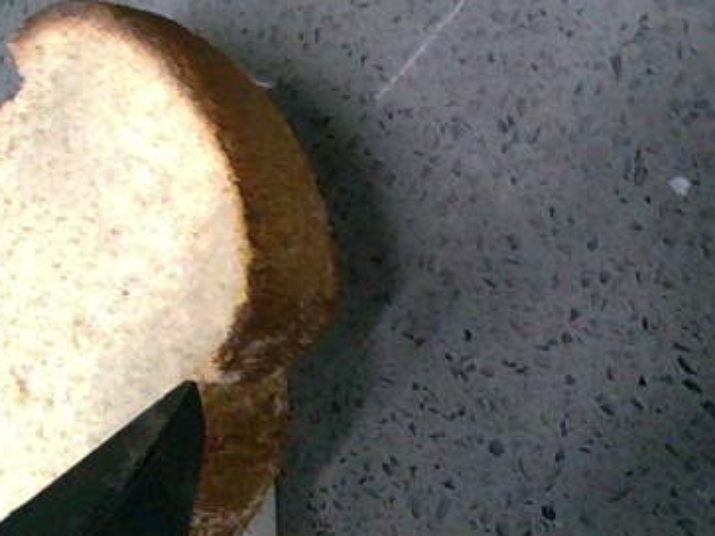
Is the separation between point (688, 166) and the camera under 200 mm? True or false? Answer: true
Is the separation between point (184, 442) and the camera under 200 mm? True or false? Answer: true
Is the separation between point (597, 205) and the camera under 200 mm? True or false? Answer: true
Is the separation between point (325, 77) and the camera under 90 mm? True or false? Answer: false
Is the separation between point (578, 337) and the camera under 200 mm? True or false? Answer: true
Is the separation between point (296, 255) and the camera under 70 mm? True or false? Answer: false
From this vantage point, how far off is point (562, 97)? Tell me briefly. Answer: 126 mm or so.
